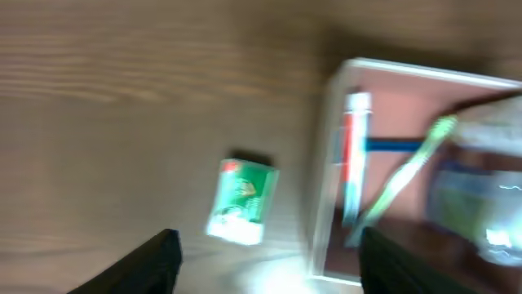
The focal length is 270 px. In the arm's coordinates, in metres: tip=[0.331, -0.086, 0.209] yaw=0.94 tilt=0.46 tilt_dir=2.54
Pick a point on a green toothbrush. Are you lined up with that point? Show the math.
Green toothbrush: pixel (441, 130)
Going straight down, the gripper lands at: (264, 180)
Offset right in the picture ≈ 0.204 m
Offset up in the picture ≈ 0.057 m
Picture right, in the arm's axes = (cos(yaw), sin(yaw)) = (cos(0.94), sin(0.94)) = (0.590, 0.808)
Picture up, in the arm's axes = (-sin(yaw), cos(yaw)) = (-0.808, 0.590)
Move = offset right × picture right + offset up × picture up = 0.204 × (0.590, 0.808) + 0.057 × (-0.808, 0.590) = (0.074, 0.198) m
Target = tip + move = (0.331, -0.086) + (0.074, 0.198) = (0.405, 0.112) m
Length of the move = √(0.074² + 0.198²) = 0.211 m
Lined up (within 0.02 m)? 0.211 ≥ 0.02, so no
